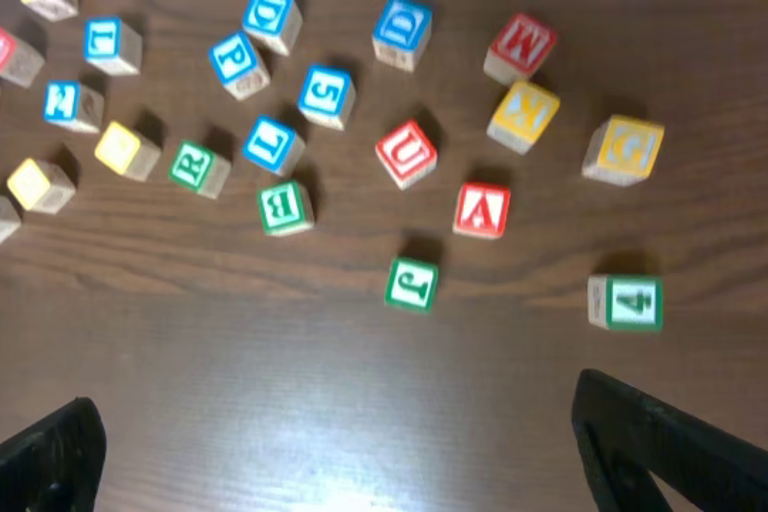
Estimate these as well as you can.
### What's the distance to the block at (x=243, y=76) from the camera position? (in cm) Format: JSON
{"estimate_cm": 32.7}

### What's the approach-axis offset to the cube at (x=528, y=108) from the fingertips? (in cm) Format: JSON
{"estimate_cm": 22.5}

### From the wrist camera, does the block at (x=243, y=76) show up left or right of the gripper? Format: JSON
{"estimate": "left"}

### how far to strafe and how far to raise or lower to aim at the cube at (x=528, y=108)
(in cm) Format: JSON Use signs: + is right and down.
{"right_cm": 12.6, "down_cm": -3.5}

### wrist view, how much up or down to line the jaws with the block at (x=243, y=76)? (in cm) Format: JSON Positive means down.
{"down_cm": -5.0}

